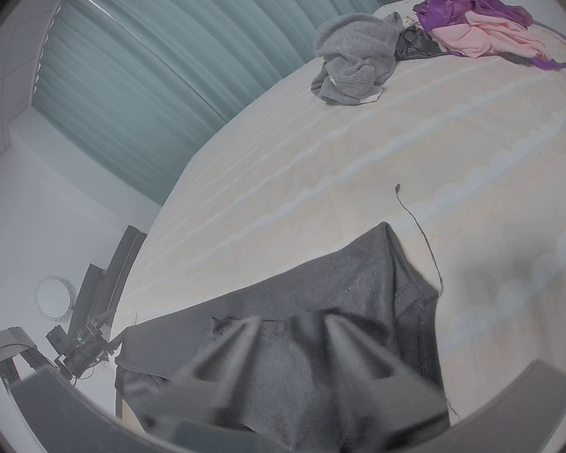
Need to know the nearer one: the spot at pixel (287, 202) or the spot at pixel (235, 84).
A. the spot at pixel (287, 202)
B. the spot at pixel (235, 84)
A
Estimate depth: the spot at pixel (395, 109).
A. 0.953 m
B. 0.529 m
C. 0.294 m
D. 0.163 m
D
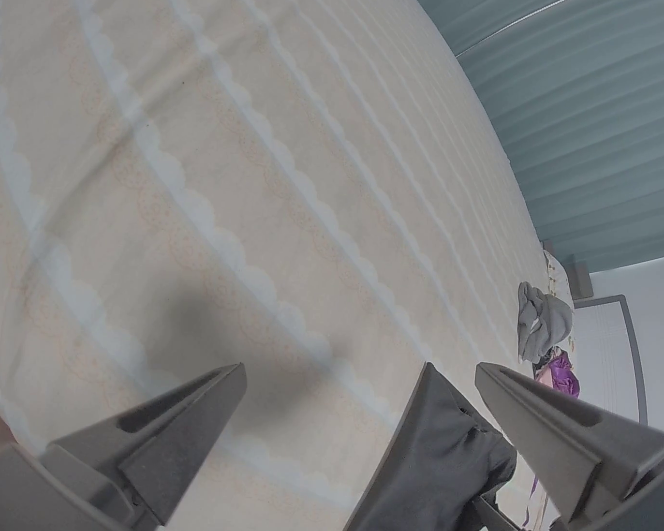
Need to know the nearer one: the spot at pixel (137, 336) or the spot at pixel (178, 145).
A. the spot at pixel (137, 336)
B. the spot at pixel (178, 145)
A
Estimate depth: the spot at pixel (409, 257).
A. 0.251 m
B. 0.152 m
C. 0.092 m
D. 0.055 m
A
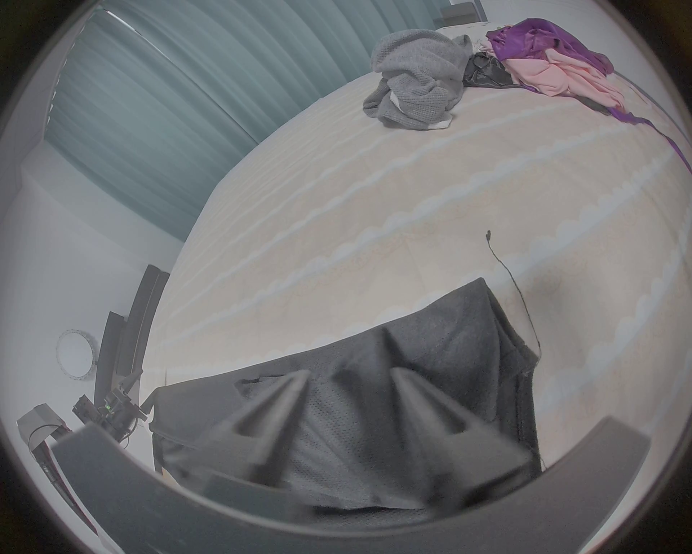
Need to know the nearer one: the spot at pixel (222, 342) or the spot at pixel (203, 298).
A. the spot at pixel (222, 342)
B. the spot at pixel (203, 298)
A
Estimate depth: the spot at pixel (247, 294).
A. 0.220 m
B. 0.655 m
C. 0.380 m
A
